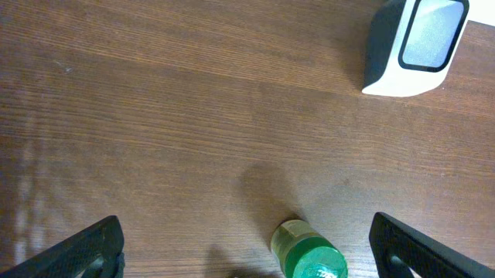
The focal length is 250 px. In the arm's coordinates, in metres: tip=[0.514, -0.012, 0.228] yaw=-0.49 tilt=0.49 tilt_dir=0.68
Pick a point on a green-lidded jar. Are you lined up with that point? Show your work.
Green-lidded jar: pixel (310, 259)
Spot straight below the gripper: (210, 162)
Gap right in the image ~ 0.104 m
Gap up in the image ~ -0.097 m
Image right, in the arm's axes = (cos(yaw), sin(yaw)) = (cos(-0.49), sin(-0.49)) = (0.882, -0.471)
Image up, in the arm's axes = (-sin(yaw), cos(yaw)) = (0.471, 0.882)
Move = gap right * image right + gap up * image up = 0.104 * (0.882, -0.471) + (-0.097) * (0.471, 0.882) = (0.046, -0.135) m
Target = tip + move = (0.514, -0.012) + (0.046, -0.135) = (0.560, -0.147) m
Length of the move = sqrt(0.046**2 + (-0.135)**2) = 0.143 m
Lined up (within 0.02 m)? 0.143 >= 0.02, so no
